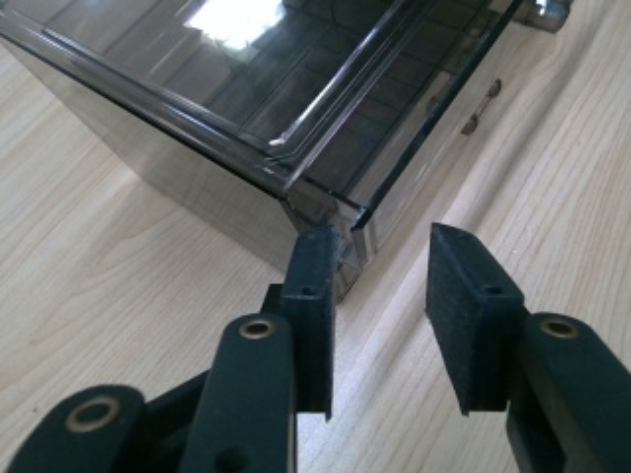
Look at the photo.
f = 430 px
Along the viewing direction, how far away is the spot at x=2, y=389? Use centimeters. 30 centimeters
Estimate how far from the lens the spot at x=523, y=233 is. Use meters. 0.19 meters
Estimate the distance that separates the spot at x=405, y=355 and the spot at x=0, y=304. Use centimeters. 31 centimeters
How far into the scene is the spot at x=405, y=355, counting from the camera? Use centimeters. 20 centimeters
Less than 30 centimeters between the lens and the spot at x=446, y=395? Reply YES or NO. YES
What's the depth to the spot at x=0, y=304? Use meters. 0.33 meters
